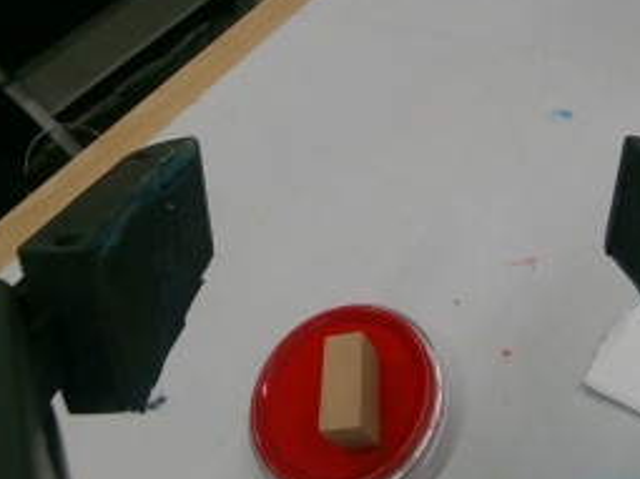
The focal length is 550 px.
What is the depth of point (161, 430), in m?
0.243
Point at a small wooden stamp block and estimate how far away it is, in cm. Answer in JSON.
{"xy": [350, 387], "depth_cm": 18.7}
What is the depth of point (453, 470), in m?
0.195
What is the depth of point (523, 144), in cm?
28.6
